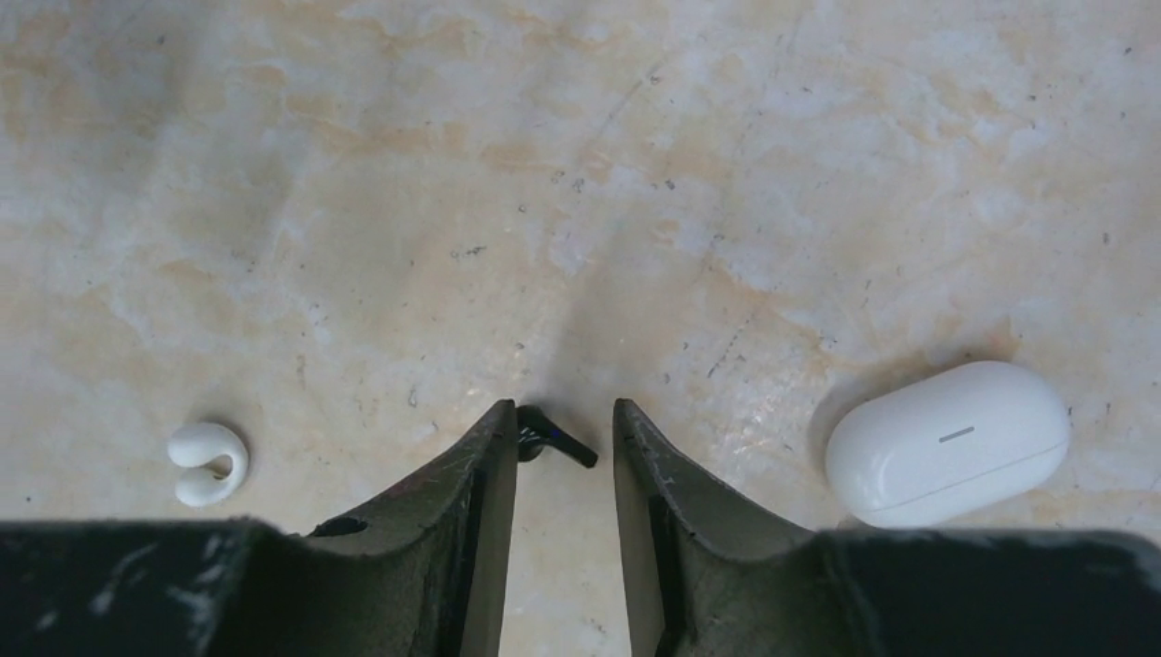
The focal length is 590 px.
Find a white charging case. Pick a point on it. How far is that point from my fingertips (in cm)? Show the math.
Where the fingertips would meet: at (565, 414), depth ≈ 14.9 cm
White charging case: at (949, 445), depth ≈ 16.3 cm
Forward = object depth - fingertip depth = 16.3 - 14.9 = 1.4 cm
Right of the fingertips ≈ 10.6 cm
Down from the fingertips ≈ 1.1 cm
Straight-line distance = √(forward² + right² + down²) = √(1.4² + 10.6² + 1.1²) = 10.7 cm
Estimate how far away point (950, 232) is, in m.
0.18
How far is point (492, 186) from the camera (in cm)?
18.7
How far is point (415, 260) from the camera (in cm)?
19.1
